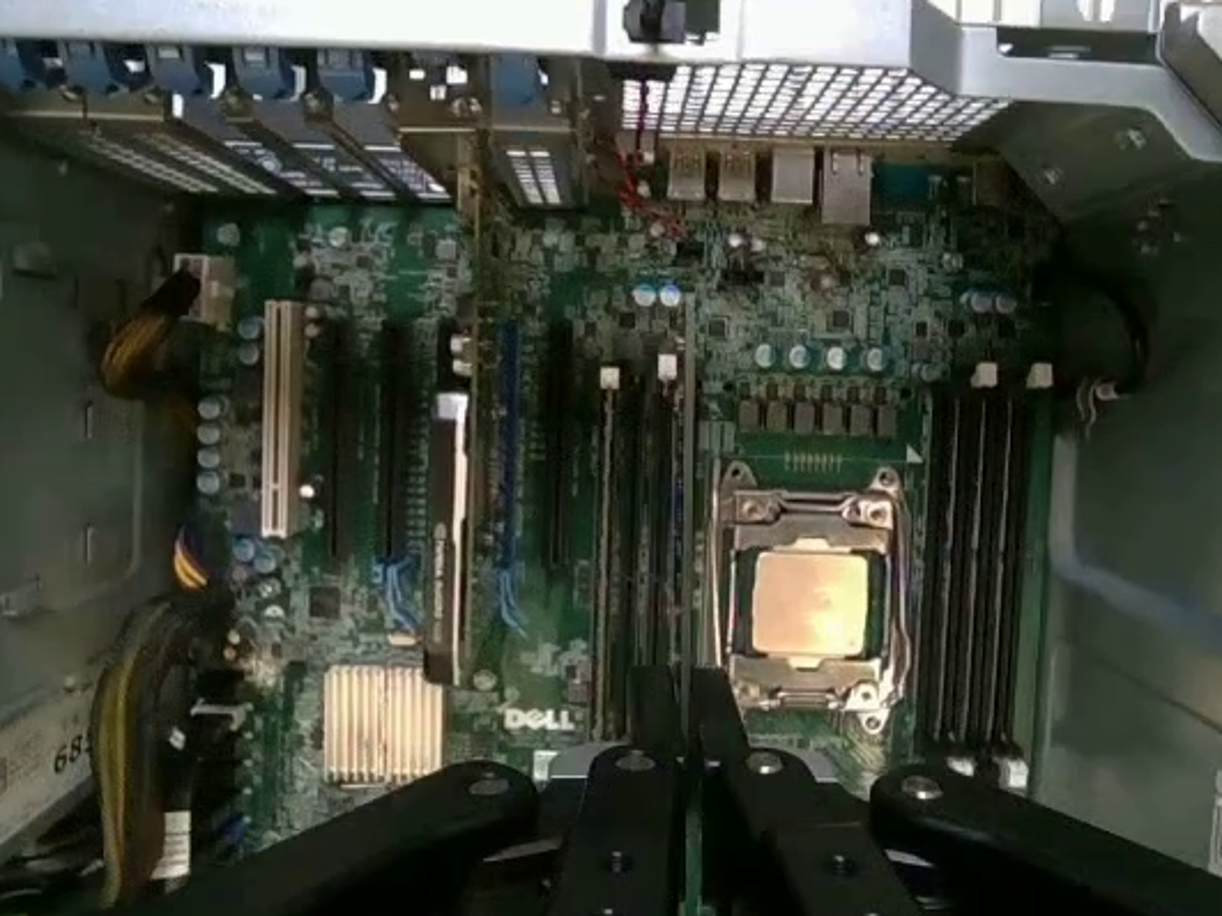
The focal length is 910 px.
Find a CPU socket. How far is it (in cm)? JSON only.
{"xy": [813, 562], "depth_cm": 33.6}
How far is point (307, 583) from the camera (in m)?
0.342
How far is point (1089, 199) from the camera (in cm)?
26.3
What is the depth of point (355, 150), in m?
0.260
